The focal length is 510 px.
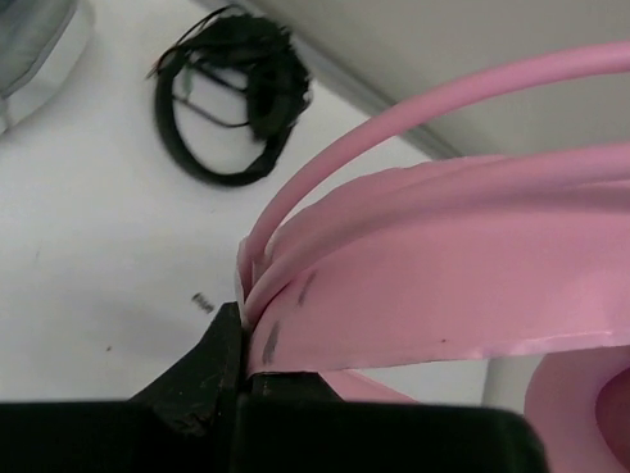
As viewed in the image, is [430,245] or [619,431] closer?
[430,245]

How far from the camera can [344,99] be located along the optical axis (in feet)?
2.276

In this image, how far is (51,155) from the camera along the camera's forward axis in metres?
0.452

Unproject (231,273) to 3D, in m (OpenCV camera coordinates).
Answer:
(-0.095, 0.042, 0.567)

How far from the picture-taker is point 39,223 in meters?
0.442

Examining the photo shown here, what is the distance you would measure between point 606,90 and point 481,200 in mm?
619

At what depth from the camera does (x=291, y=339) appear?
98 millimetres

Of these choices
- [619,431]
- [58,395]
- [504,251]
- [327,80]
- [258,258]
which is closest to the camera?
[504,251]

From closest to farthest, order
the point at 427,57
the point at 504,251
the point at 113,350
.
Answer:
the point at 504,251 < the point at 113,350 < the point at 427,57

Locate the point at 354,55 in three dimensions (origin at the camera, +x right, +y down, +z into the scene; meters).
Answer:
(0.051, -0.234, 0.671)

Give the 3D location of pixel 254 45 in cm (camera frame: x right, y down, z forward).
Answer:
(-6.2, -19.4, 52.0)

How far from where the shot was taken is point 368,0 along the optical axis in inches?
22.40

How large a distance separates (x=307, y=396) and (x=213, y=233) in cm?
48.7

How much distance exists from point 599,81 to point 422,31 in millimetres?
207

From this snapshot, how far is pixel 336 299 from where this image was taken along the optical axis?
3.85 inches

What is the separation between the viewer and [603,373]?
0.192 m

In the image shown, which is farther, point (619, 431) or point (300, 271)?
point (619, 431)

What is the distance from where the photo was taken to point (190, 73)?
21.40 inches

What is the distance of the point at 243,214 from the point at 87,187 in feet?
0.574

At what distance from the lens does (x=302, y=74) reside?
0.546 meters

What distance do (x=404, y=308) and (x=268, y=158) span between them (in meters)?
0.496

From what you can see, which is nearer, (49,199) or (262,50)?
(49,199)

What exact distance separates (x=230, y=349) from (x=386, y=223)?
0.042m
